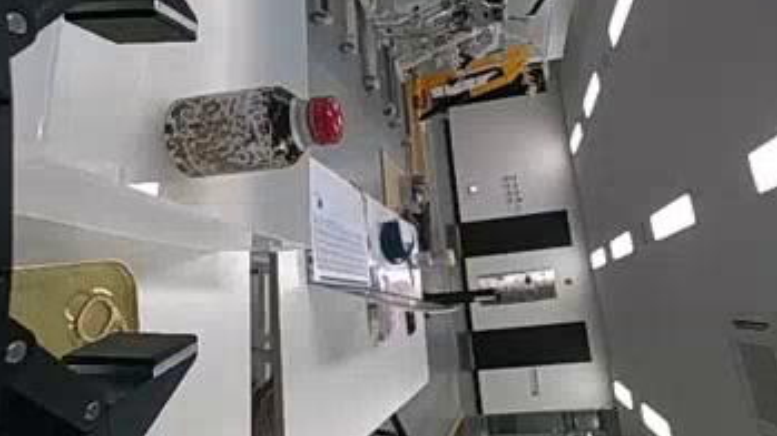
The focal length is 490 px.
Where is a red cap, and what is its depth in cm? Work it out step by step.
Pixel: (326, 114)
Opposite edges: (326, 96), (326, 143)
Size in the image = 143 - 96 = 47 px
Physical size ≈ 3.5 cm
Distance = focal length · physical size / size in the image = 490 · 3.5 / 47 = 36.5 cm
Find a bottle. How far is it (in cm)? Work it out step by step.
Pixel: (250, 130)
Opposite edges: (165, 140), (342, 119)
Size in the image = √((342 - 165)² + (140 - 119)²) = 178 px
Physical size ≈ 13.3 cm
Distance = focal length · physical size / size in the image = 490 · 13.3 / 178 = 36.6 cm
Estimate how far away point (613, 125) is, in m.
5.560
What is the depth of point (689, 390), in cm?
433.2
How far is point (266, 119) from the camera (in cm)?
35.2
